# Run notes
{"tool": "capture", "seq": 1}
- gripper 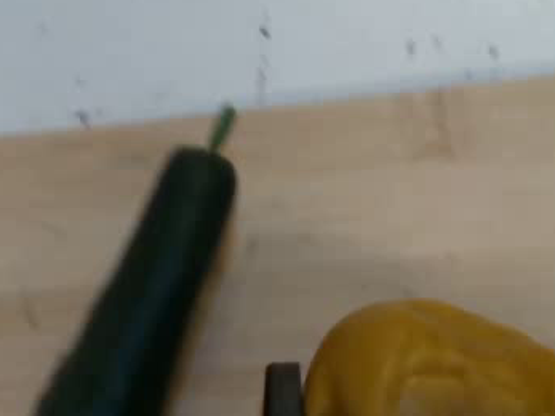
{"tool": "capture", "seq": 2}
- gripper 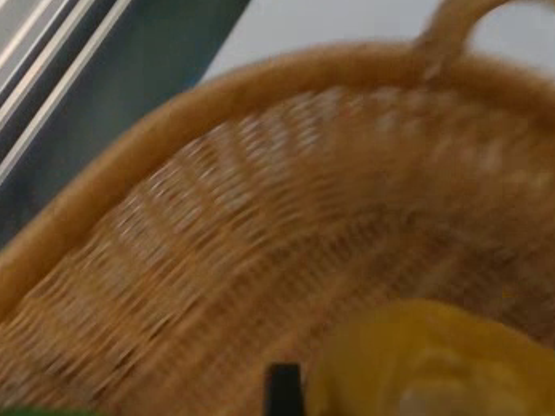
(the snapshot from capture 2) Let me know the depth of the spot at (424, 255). The spot at (424, 255) sits about 0.431 m away.
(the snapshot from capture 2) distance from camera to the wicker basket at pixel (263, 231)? 0.443 m or so.
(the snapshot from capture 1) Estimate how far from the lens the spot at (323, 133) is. Its depth is about 0.263 m.
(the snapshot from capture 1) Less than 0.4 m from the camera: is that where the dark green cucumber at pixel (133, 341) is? Yes
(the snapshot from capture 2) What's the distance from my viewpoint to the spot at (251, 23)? The spot at (251, 23) sits about 0.566 m away.
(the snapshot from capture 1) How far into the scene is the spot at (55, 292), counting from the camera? Approximately 0.257 m.
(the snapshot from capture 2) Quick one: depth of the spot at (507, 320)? Looks like 0.406 m.
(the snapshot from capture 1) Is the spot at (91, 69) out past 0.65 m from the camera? No
